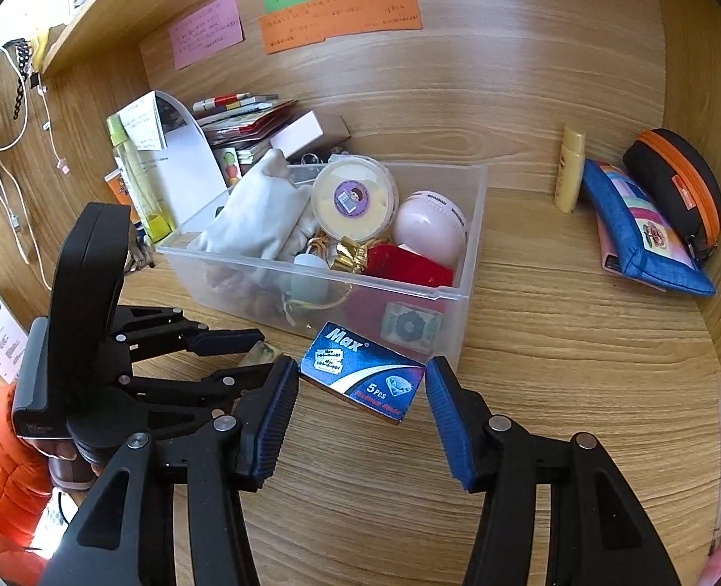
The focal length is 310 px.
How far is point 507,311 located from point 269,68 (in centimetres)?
40.2

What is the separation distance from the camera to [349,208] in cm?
22.0

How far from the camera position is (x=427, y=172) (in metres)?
0.246

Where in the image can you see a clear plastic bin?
(469, 257)

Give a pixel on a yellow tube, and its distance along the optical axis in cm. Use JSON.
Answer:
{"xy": [570, 168], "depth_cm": 25.2}

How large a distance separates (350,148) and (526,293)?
284 millimetres

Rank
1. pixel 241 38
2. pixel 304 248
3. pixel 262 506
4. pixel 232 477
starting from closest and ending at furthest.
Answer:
1. pixel 232 477
2. pixel 262 506
3. pixel 304 248
4. pixel 241 38

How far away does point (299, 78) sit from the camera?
1.044ft

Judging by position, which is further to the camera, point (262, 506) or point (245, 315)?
point (245, 315)

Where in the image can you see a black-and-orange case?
[677,188]

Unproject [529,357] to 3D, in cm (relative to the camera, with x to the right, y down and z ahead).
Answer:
(11.2, 4.3, 17.9)

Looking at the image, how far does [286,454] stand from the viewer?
0.518ft

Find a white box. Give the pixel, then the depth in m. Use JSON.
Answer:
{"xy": [298, 136], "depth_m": 0.308}

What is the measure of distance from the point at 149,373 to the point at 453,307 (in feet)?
0.812

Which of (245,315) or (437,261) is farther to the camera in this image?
(245,315)

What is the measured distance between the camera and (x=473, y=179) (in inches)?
9.16

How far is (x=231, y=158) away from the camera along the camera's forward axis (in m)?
0.311

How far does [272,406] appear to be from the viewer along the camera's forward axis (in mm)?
86

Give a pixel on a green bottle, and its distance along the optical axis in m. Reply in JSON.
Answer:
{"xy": [139, 183], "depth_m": 0.318}

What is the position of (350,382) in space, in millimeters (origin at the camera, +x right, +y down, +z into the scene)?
(-4, 35, 115)

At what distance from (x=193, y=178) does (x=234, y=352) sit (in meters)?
0.255

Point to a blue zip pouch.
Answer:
[647,230]

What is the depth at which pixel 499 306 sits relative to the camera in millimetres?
215
